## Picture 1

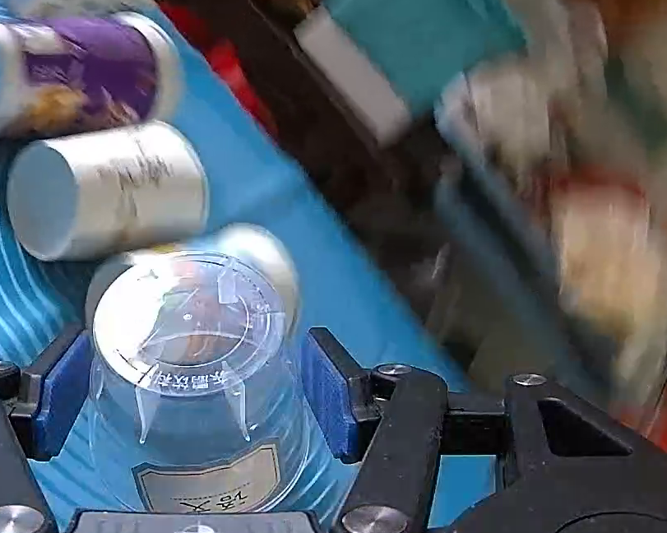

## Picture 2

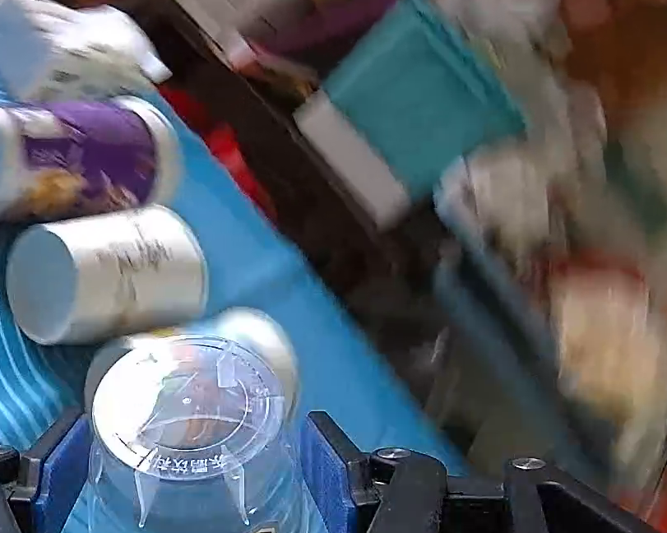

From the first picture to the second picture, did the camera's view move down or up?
Up

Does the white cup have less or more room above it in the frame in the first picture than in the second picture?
Less

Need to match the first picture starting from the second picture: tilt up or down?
Down

